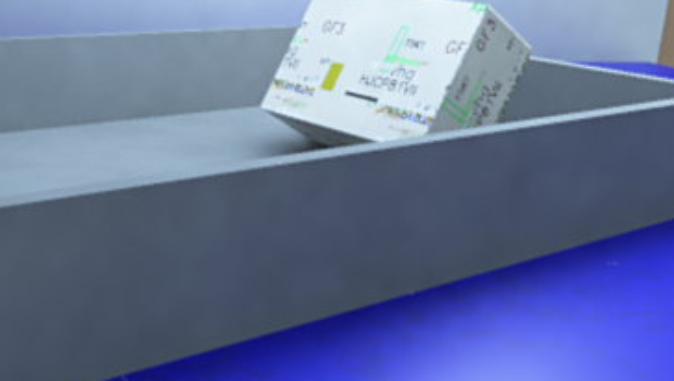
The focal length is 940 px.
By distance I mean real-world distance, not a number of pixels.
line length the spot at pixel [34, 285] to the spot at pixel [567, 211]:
320 millimeters
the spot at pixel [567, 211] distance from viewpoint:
536 millimeters
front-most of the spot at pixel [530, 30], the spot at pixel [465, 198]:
The spot at pixel [465, 198]
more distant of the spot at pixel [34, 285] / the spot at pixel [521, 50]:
The spot at pixel [521, 50]
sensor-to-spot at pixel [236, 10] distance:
1150 millimeters
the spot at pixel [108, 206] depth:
328 millimeters
